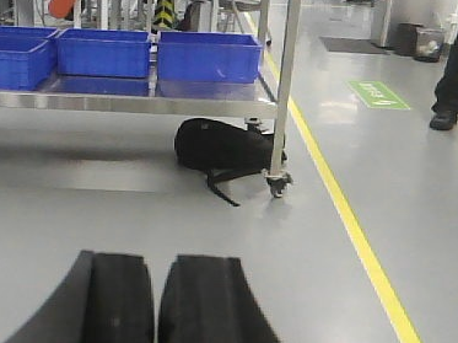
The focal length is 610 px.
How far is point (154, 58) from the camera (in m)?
2.772
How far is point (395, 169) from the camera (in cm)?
276.8
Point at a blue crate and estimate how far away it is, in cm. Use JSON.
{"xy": [188, 57], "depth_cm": 259.6}
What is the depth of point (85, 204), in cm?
229.6
